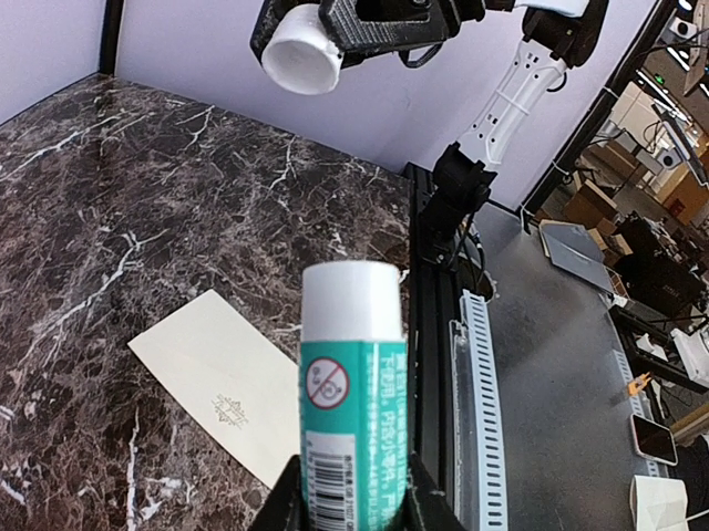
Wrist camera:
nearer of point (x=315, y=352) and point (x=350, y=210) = point (x=315, y=352)
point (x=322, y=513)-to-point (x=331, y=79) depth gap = 4.2 cm
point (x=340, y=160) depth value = 67.5 cm
